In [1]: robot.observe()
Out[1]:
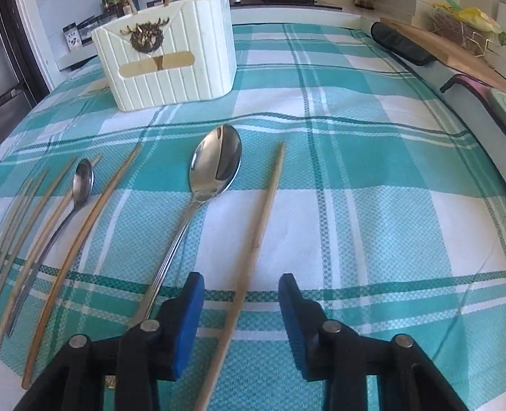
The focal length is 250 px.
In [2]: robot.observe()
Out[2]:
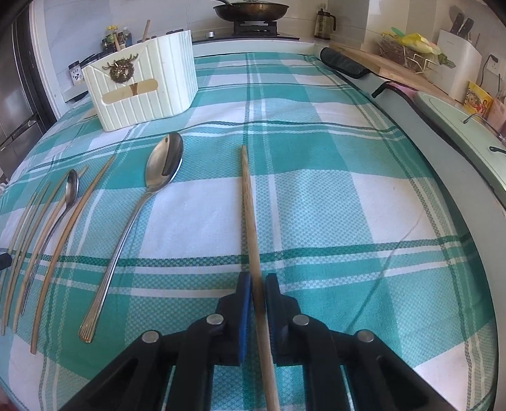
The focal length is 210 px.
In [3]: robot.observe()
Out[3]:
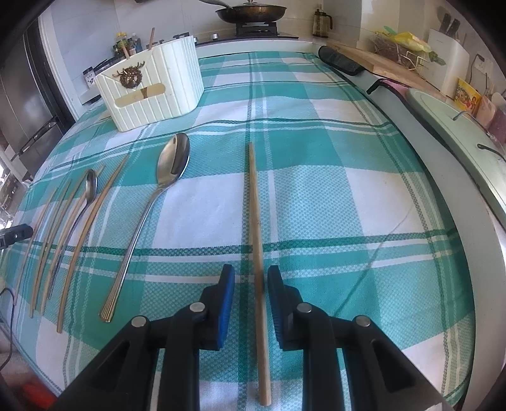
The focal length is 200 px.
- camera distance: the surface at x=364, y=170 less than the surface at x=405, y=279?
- No
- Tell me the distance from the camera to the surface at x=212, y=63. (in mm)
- 451 mm
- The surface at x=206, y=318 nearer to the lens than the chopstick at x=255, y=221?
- Yes
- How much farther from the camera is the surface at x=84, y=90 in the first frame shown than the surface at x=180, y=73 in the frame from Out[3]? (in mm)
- 175 mm
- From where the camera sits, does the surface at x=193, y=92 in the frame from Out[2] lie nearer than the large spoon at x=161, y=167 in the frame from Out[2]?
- No
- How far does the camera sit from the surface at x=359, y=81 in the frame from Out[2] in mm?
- 316 mm
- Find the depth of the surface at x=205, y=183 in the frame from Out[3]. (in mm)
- 179 mm
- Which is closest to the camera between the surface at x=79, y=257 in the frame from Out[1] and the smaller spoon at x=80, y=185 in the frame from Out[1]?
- The surface at x=79, y=257 in the frame from Out[1]
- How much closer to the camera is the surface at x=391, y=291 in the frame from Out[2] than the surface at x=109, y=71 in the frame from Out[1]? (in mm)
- 117 mm
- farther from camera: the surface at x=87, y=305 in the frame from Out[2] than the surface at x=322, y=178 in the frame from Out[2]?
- No
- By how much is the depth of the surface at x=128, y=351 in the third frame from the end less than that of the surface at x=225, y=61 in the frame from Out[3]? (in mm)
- 389 mm
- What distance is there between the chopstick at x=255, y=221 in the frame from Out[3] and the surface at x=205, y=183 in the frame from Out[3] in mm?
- 64 mm
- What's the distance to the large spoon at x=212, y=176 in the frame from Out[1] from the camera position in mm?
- 174 mm
